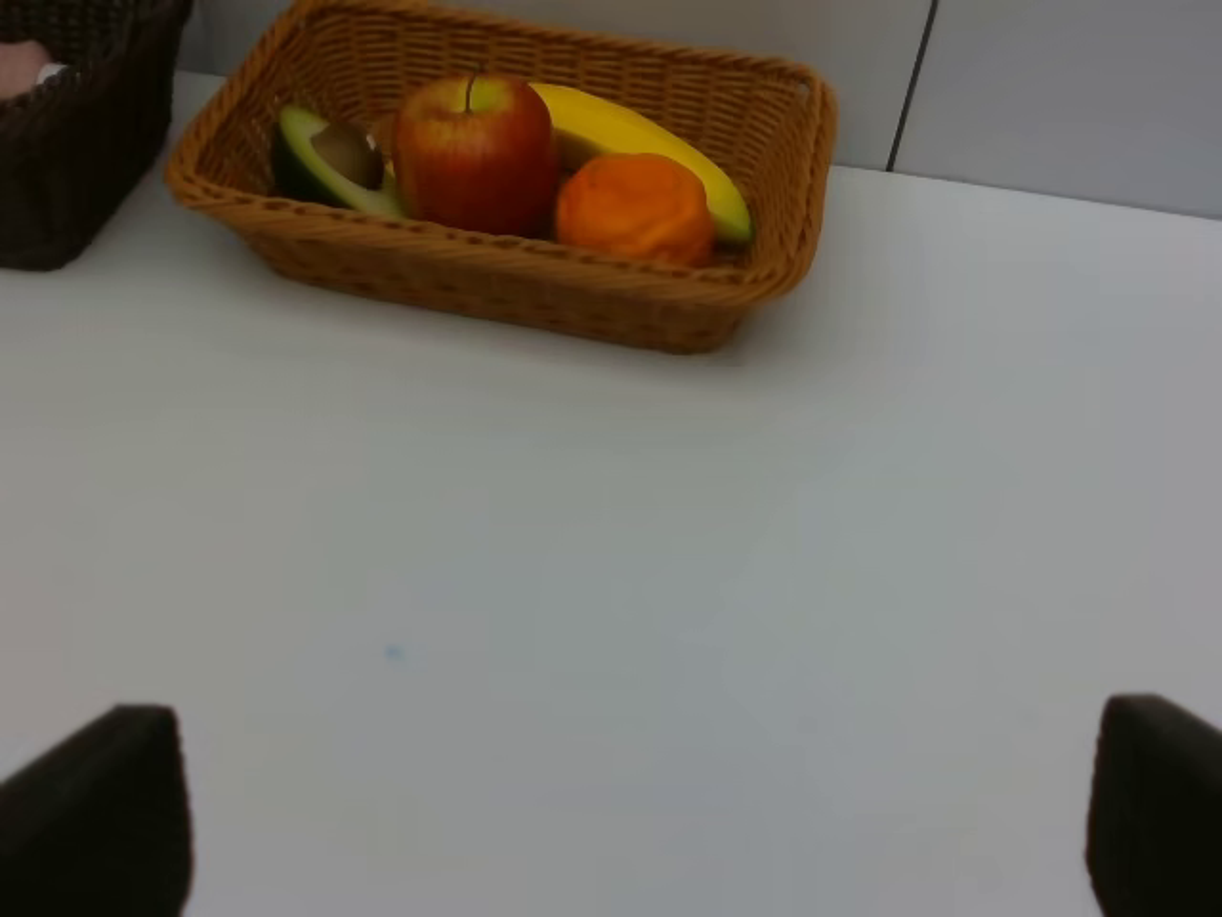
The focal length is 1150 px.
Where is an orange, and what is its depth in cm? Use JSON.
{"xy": [638, 205], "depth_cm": 52.5}
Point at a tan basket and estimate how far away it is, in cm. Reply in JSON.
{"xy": [346, 58], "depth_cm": 63.1}
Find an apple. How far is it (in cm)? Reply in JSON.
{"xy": [478, 163], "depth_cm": 52.6}
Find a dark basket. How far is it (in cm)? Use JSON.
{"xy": [83, 134], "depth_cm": 53.6}
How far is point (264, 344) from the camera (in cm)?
54.9
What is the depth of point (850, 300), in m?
0.597
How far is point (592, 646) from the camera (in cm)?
44.4
